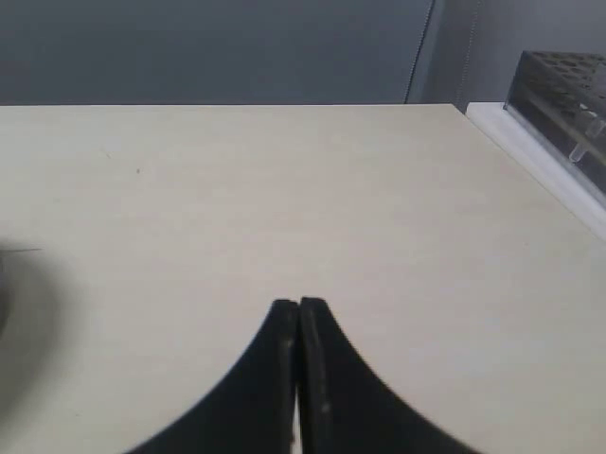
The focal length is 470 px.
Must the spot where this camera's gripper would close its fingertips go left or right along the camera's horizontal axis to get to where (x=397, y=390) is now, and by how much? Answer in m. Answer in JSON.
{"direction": "right", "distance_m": 0.064}

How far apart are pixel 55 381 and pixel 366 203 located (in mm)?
313

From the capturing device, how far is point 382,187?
1.683 ft

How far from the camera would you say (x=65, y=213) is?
435mm

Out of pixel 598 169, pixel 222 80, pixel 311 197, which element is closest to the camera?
pixel 311 197

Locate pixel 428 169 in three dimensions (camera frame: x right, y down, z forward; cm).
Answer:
(15.0, -4.4, 55.4)

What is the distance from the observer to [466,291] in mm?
392

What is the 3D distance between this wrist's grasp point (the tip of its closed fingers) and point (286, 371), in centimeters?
3.8

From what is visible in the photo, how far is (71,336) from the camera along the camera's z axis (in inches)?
12.84

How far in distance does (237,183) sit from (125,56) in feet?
1.378

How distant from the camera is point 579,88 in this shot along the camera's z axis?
22.58 inches

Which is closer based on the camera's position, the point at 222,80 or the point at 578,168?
the point at 578,168

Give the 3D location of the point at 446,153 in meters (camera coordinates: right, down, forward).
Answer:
(0.183, -0.067, 0.591)

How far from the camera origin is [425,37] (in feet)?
3.098

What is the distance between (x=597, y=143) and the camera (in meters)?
0.537

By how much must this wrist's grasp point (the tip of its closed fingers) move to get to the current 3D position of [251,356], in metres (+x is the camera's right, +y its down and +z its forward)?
(-0.009, -0.004, -0.033)

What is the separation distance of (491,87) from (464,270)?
2.278 ft

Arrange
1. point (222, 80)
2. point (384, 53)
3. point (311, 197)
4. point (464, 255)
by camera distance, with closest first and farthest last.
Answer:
point (464, 255) < point (311, 197) < point (222, 80) < point (384, 53)

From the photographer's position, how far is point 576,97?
57.3 cm

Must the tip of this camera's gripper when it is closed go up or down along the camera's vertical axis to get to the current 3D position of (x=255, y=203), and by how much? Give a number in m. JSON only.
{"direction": "up", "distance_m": 0.035}

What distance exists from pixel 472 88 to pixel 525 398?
2.758ft

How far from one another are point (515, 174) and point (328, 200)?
0.791ft

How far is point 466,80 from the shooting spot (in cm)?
103.8

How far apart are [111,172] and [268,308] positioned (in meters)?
0.251

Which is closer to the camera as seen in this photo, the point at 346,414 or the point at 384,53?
the point at 346,414

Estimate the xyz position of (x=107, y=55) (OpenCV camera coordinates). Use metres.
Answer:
(-0.316, -0.247, 0.766)

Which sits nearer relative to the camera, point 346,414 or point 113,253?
point 346,414
